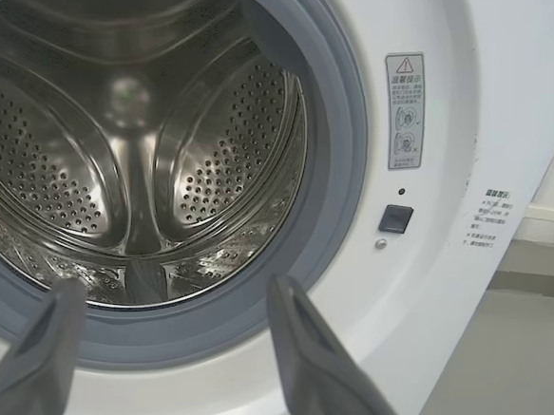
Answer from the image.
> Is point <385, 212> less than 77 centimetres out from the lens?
Yes.
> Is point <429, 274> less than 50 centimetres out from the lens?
Yes.
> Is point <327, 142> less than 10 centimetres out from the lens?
No.
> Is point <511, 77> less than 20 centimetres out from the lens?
No.
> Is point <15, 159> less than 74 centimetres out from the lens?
Yes.
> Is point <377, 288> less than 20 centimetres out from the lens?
No.
